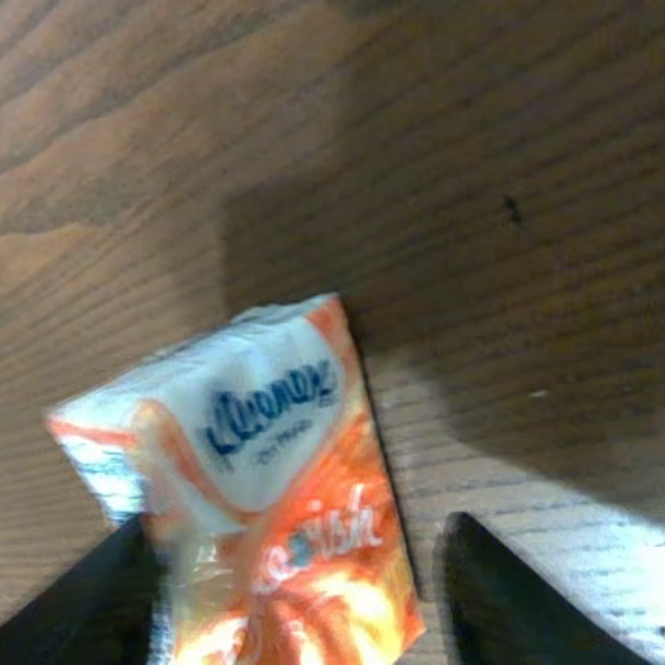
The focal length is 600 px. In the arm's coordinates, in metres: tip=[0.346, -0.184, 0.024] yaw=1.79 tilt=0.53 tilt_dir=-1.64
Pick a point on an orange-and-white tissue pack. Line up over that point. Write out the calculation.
Orange-and-white tissue pack: pixel (222, 444)
Where the gripper would land: (288, 546)
Error right in the image ~ -0.007 m
Error up in the image ~ 0.019 m
Image right, in the arm's axes = (cos(yaw), sin(yaw)) = (cos(1.79), sin(1.79)) = (-0.217, 0.976)
Image up, in the arm's axes = (-sin(yaw), cos(yaw)) = (-0.976, -0.217)
Move = error right * image right + error up * image up = -0.007 * (-0.217, 0.976) + 0.019 * (-0.976, -0.217) = (-0.017, -0.011) m
Goal = tip + move = (0.346, -0.184) + (-0.017, -0.011) = (0.329, -0.195) m
Length of the move = sqrt((-0.017)**2 + (-0.011)**2) = 0.02025 m
Lined up to begin with (within 0.02 m)? 0.02025 >= 0.02, so no
